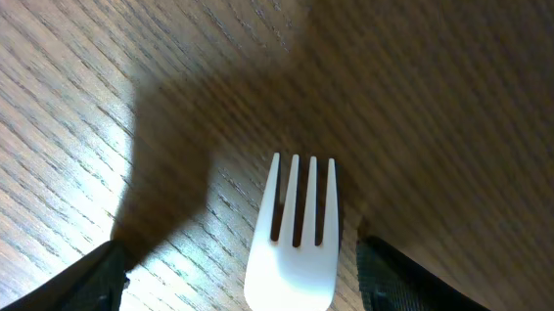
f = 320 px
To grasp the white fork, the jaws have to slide right.
